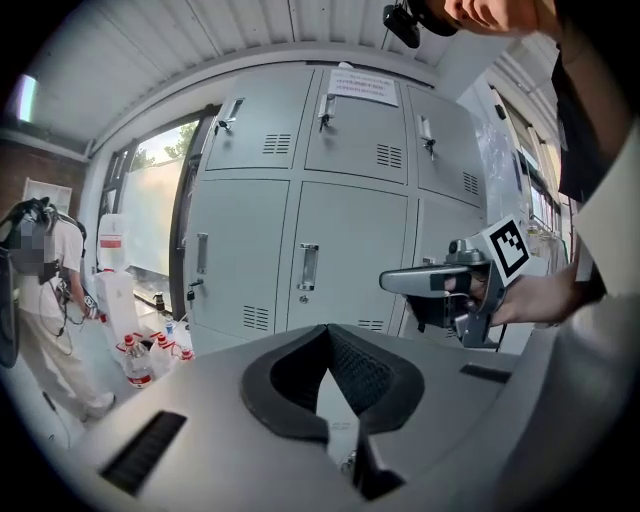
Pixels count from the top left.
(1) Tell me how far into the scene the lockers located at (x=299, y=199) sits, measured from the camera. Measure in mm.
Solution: Estimated at 344 mm.
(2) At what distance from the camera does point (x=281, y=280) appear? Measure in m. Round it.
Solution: Around 0.35 m.
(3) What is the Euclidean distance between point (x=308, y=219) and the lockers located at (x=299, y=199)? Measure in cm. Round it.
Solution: I'd say 5 cm.
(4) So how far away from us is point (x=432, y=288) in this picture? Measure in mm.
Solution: The camera is 147 mm from point (x=432, y=288).
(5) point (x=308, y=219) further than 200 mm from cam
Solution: yes
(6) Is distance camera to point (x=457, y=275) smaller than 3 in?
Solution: no
